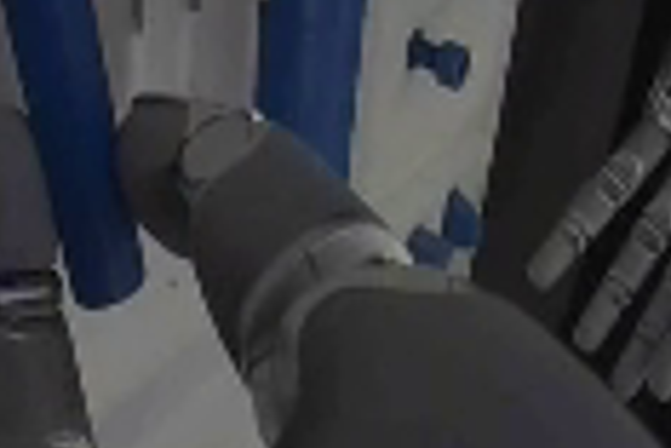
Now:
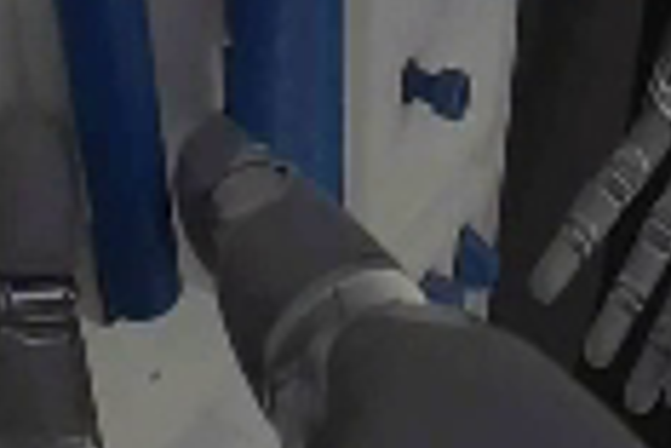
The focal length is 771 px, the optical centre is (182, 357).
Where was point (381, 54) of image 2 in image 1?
[391, 23]
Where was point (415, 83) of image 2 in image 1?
[420, 52]
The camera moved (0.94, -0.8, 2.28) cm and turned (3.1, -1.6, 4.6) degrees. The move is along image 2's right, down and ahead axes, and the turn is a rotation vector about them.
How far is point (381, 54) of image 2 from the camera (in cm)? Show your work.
In image 1: (391, 23)
Lens distortion: too large to triangulate
Estimated depth ≈ 23.0 cm
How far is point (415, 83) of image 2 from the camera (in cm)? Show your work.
In image 1: (420, 52)
Lens distortion: too large to triangulate
Estimated depth ≈ 24.1 cm
